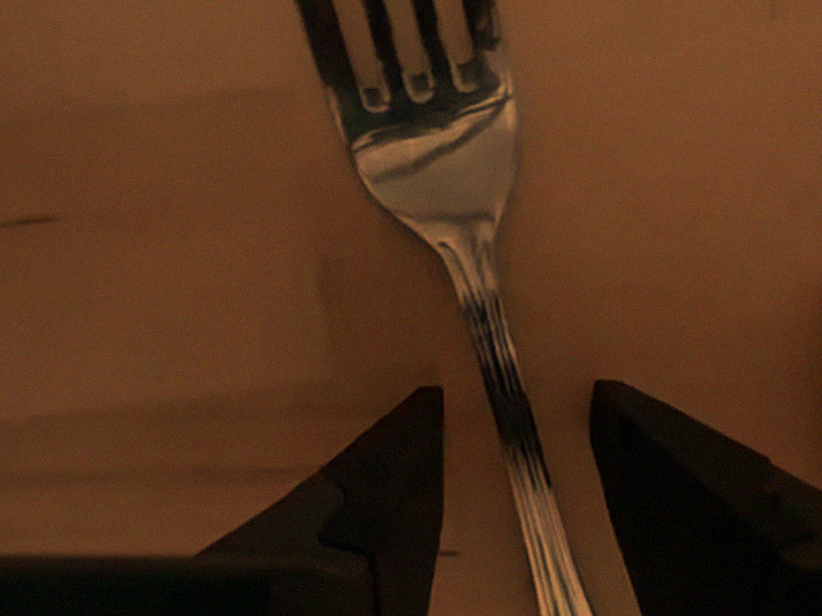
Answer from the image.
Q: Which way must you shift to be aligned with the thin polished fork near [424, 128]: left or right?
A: Left.
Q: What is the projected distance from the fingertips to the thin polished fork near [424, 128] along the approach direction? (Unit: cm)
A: About 1.3 cm.
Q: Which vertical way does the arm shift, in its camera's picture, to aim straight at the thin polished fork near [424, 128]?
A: Up.
